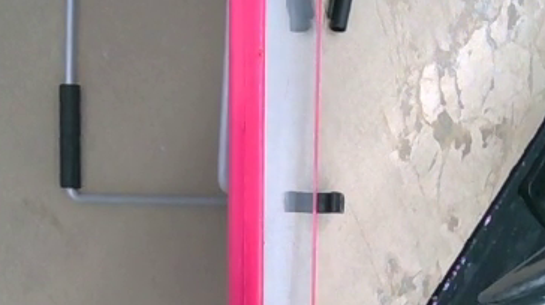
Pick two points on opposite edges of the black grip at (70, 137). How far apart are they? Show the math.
Actual span ≈ 5.2 cm
Edge pixels: (69, 84), (71, 187)
Span in pixels = √((71 − 69)² + (187 − 84)²) = 103 px
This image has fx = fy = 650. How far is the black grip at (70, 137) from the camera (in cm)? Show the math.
Depth = focal length × actual span ÷ span in pixels = 650 × 5.2 ÷ 103 = 32.8 cm
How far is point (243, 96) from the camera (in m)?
0.105
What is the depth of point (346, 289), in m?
0.458
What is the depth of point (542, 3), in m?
0.564
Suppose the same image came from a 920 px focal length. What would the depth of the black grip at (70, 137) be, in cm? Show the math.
Depth = focal length × actual span ÷ span in pixels = 920 × 5.2 ÷ 103 = 46.4 cm
